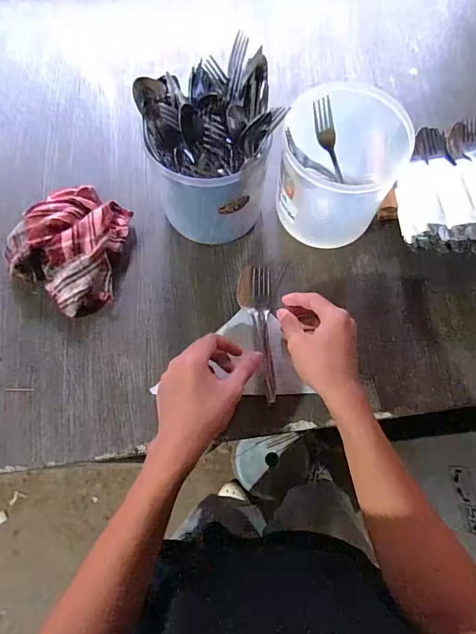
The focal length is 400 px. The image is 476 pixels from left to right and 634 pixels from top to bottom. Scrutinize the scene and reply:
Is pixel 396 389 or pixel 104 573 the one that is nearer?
pixel 104 573

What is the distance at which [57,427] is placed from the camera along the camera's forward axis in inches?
18.38

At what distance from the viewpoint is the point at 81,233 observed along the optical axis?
512mm

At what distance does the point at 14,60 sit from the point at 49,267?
39.7 centimetres

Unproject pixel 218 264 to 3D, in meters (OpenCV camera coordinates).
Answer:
(-0.025, -0.068, 0.533)

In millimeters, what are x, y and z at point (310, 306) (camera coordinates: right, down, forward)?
(84, -11, 455)

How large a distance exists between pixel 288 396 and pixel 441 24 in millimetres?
689

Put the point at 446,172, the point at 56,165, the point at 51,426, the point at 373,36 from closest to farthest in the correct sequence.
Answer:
the point at 51,426 < the point at 446,172 < the point at 56,165 < the point at 373,36

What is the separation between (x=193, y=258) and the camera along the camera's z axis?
1.766 feet

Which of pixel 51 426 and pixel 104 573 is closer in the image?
pixel 104 573

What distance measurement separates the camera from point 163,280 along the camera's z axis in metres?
0.53

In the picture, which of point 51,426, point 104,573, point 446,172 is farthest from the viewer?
point 446,172

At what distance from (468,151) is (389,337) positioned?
0.28m

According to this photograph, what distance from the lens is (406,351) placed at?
0.50 metres

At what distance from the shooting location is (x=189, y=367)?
1.325ft

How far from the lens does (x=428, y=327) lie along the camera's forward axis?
1.679 ft

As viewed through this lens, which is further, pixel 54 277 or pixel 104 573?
pixel 54 277

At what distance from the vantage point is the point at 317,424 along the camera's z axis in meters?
0.47

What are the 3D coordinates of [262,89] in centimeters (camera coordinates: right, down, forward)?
(2.7, -23.9, 43.2)

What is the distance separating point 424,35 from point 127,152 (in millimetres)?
531

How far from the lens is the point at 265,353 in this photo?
19.54 inches

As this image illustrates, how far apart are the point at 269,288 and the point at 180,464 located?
9.93 inches

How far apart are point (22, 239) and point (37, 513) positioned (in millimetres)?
1207
